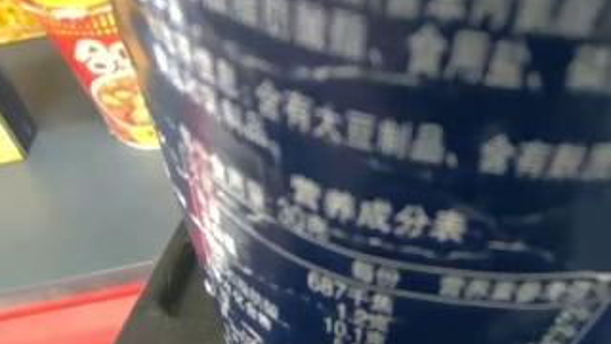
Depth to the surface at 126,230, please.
Approximately 33.8 cm.
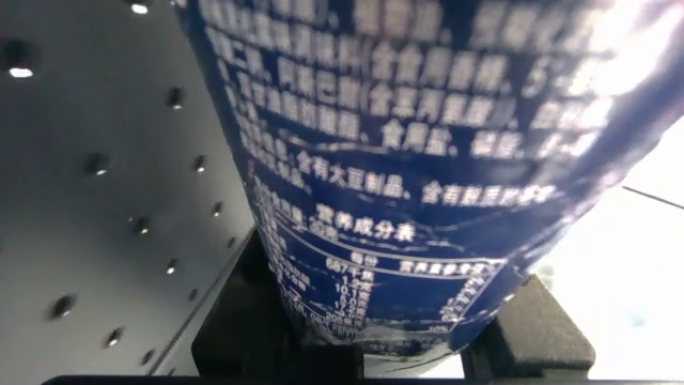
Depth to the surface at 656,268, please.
Approximately 23.1 cm.
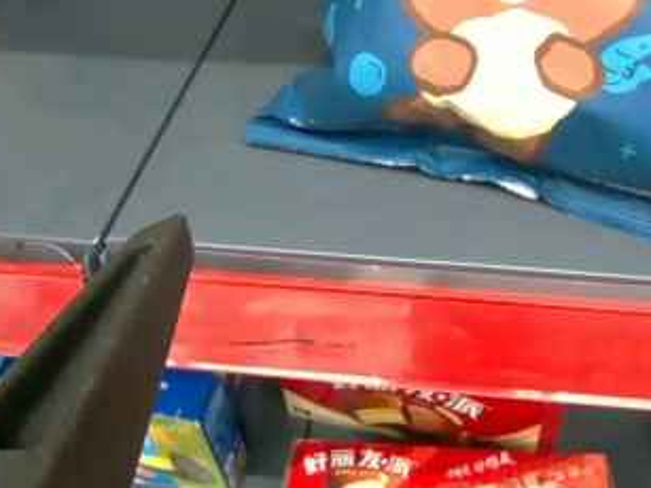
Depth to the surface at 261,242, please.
Approximately 26.5 cm.
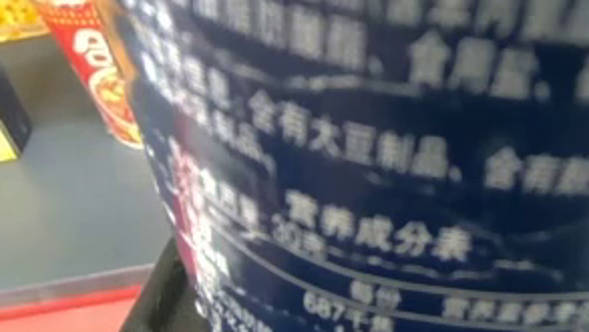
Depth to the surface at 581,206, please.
Approximately 4.2 cm.
